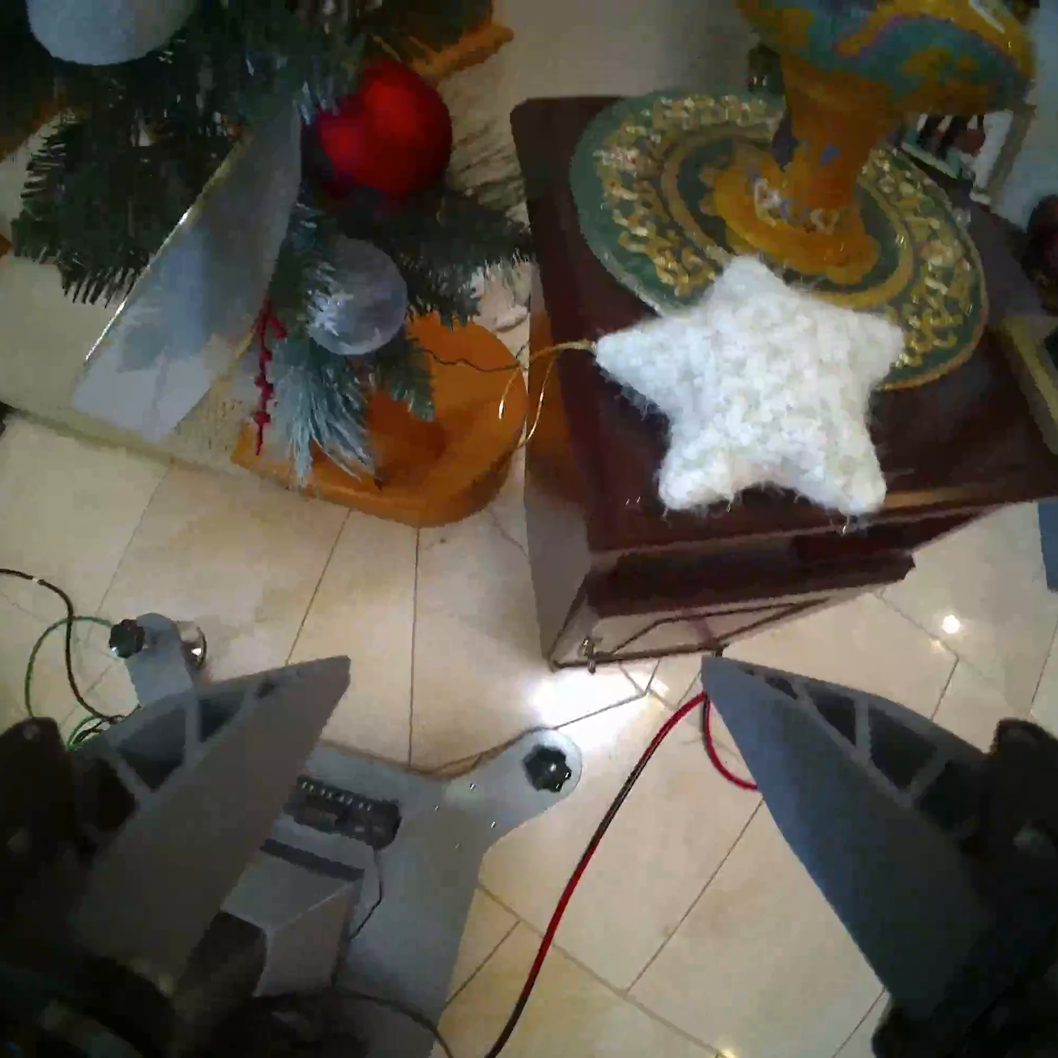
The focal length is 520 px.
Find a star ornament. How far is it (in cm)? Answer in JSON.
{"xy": [760, 376], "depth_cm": 18.0}
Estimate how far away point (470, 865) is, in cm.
67.2
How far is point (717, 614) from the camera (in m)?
0.45
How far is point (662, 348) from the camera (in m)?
0.20
